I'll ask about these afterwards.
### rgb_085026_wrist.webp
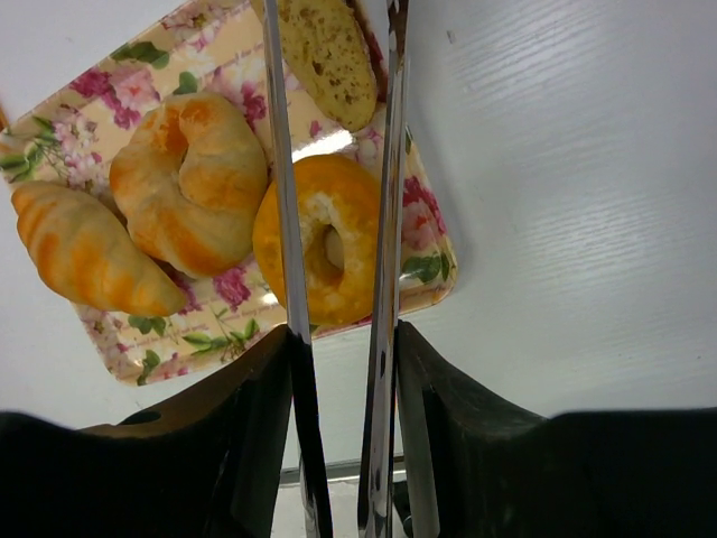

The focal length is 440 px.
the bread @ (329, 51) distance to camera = 216 mm
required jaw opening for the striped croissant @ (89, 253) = 58 mm
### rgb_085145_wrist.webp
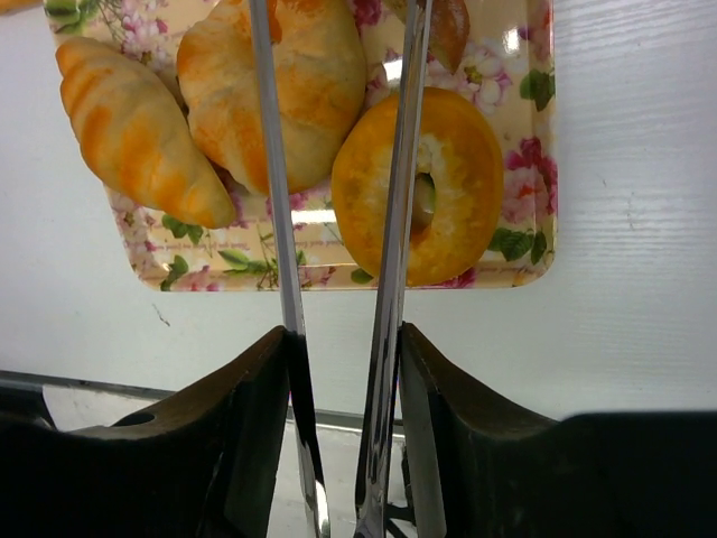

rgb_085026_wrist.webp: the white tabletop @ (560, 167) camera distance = 232 mm
